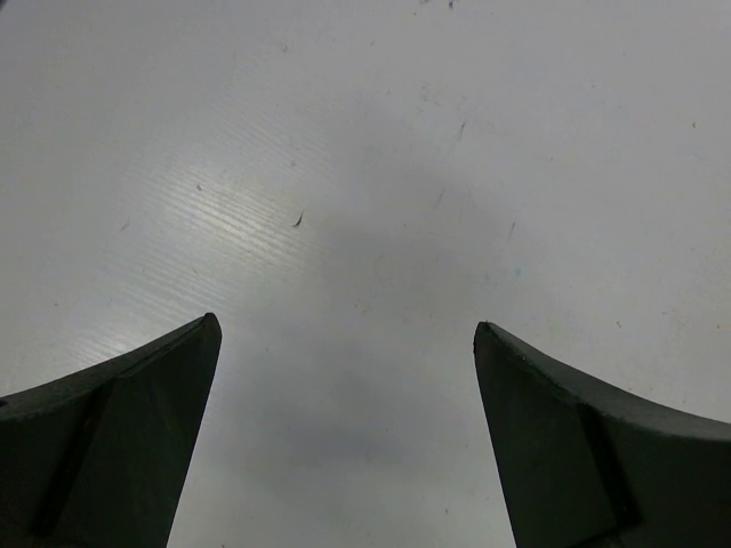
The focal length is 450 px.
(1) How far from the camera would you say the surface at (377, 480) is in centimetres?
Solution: 32.3 cm.
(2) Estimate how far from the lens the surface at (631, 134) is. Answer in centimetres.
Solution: 37.7 cm.
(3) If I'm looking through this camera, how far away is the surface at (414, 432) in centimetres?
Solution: 32.9 cm.
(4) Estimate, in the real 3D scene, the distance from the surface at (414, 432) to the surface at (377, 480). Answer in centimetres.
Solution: 4.3 cm.
